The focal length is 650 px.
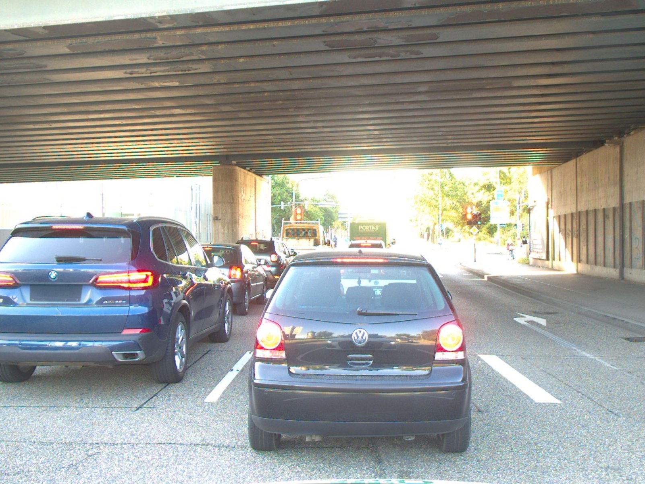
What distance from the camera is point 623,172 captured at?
69.8 ft

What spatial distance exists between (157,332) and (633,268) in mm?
18170

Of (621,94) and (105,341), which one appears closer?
(105,341)

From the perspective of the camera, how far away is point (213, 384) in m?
7.20

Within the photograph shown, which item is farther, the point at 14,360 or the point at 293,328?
the point at 14,360

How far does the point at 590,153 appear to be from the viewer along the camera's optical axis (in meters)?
24.7

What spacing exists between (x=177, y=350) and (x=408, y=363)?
10.6 ft

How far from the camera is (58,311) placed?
6285 millimetres

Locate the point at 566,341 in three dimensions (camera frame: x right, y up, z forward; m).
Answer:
(3.94, -1.52, 10.36)

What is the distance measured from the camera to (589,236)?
82.0 feet

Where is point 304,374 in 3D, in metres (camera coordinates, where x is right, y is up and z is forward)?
(-0.12, -0.86, 4.46)

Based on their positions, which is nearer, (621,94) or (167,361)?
(167,361)

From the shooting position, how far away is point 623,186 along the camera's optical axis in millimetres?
21265

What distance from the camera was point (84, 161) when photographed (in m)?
32.9

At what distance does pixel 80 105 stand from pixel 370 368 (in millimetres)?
16000

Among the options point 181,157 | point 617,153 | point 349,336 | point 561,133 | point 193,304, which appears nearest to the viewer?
point 349,336

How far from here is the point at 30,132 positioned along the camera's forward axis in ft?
72.8

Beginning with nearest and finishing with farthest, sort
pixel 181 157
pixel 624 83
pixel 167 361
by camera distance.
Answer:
pixel 167 361 → pixel 624 83 → pixel 181 157

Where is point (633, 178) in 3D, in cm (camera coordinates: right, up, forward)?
(990, 192, 2034)

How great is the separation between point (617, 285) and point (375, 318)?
54.9 ft

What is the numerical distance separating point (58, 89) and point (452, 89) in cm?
959

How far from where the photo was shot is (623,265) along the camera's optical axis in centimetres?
2125

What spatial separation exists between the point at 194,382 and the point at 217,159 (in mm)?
24834
